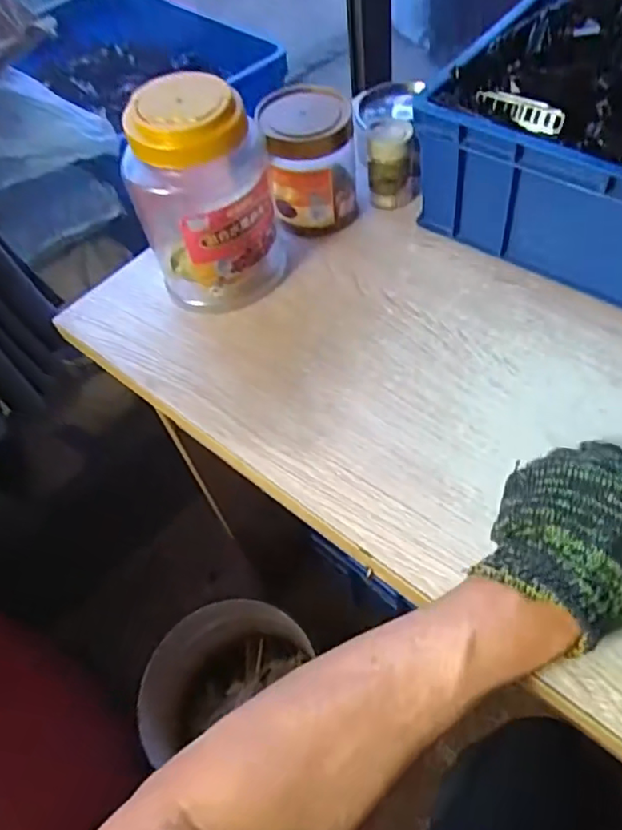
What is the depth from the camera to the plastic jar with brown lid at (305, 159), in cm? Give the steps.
Opposite edges: (296, 84), (331, 233)
Physical size across the view: about 14.2 cm
Size in the image = sqrt((331 - 296)^2 + (233 - 84)^2) = 153 px
Focal length: about 600 px
Depth = focal length * physical size / size in the image = 600 * 14.2 / 153 = 55.7 cm
